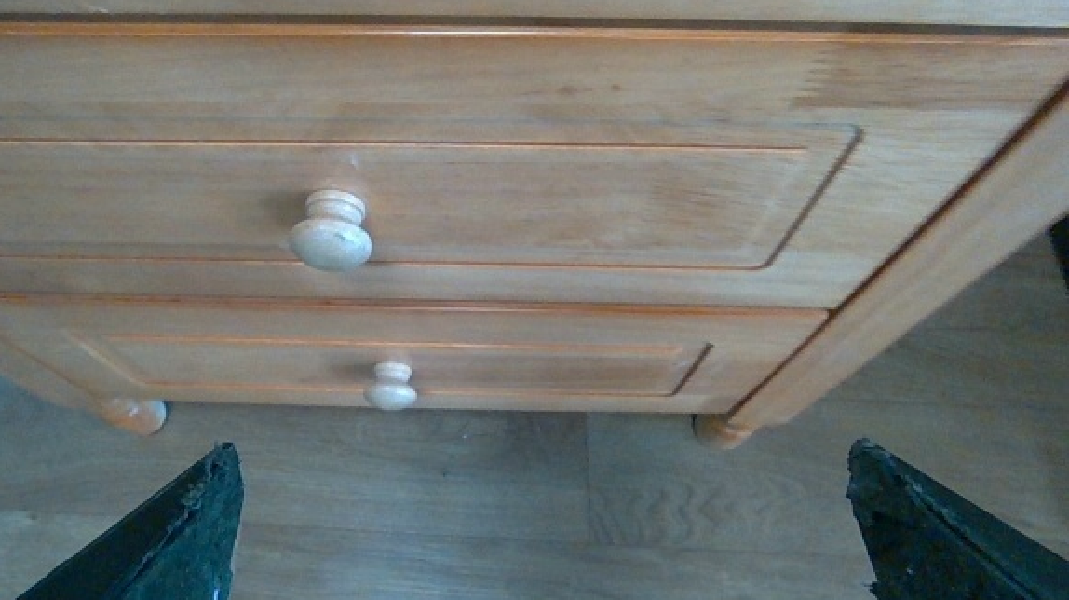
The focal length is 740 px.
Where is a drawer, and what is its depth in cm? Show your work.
Pixel: (529, 358)
Endpoints: (28, 349), (778, 361)
Size in pixels = √((778 − 28)² + (361 − 349)²) = 750 px
True size ≈ 36.6 cm
Distance = focal length × true size / size in pixels = 740 × 36.6 / 750 = 36.1 cm
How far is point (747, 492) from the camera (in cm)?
51.8
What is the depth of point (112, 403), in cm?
47.1
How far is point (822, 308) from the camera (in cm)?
29.3
